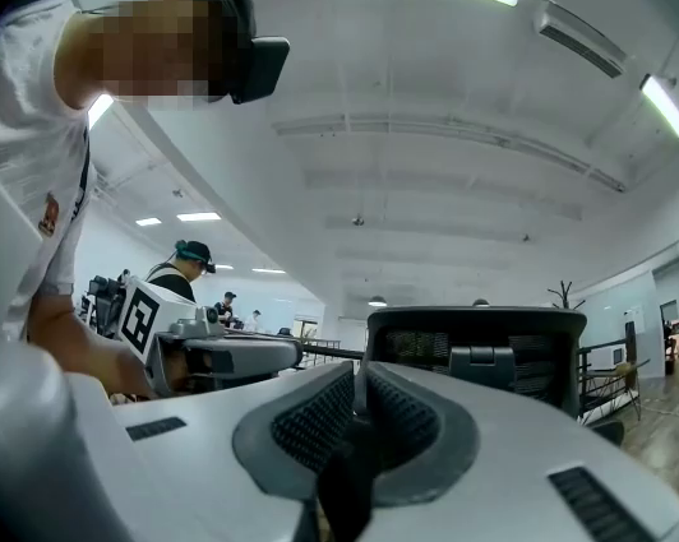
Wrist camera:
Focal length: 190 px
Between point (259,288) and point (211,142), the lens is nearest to point (211,142).
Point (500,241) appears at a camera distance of 4.02 m.
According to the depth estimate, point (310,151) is 2.77 m from the camera.
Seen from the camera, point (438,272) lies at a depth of 5.89 m.
